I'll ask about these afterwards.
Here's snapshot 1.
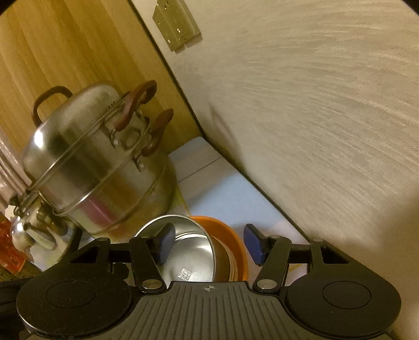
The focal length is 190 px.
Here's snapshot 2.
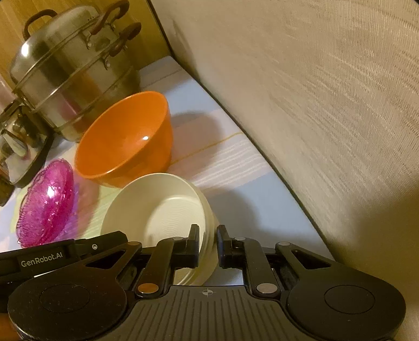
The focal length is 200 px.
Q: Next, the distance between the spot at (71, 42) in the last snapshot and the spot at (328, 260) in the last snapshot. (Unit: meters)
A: I'd say 0.440 meters.
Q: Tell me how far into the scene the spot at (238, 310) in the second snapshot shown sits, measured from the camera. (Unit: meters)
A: 0.045 meters, roughly.
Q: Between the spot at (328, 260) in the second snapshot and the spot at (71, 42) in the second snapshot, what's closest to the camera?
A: That would be the spot at (328, 260) in the second snapshot.
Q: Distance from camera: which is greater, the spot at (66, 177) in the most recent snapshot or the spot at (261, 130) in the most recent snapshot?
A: It's the spot at (66, 177) in the most recent snapshot.
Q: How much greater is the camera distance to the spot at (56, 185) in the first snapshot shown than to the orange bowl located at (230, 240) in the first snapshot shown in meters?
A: Depth difference is 0.071 meters.
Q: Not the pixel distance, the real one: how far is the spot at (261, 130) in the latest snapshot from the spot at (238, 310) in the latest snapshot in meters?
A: I'd say 0.212 meters.
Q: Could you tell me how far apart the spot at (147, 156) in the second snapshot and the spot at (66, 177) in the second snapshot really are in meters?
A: Estimated: 0.176 meters.
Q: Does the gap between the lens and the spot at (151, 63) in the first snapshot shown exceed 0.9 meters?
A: no
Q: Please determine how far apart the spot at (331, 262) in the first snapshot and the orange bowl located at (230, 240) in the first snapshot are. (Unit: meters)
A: Straight line: 0.119 meters.
